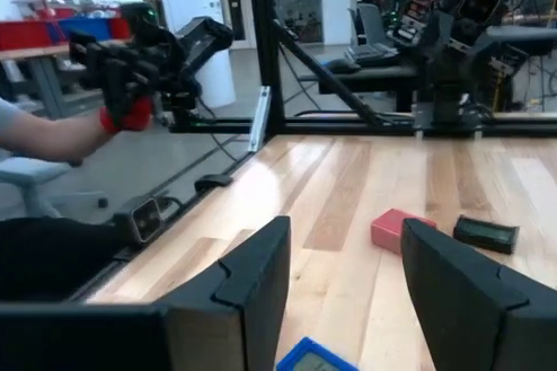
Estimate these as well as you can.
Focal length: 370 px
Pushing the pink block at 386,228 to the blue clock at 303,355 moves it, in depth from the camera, closer
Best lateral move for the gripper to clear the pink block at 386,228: left.
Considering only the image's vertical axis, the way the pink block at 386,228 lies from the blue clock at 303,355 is up.
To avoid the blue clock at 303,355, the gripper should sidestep right.
